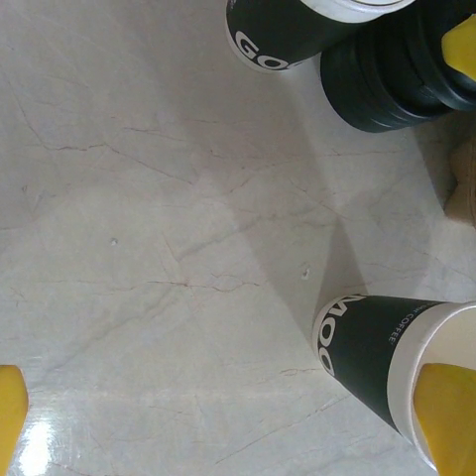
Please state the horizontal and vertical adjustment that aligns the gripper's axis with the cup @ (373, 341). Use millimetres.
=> It's 86 millimetres right and 72 millimetres down.
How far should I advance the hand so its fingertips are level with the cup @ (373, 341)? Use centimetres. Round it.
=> Looks like 10 centimetres.
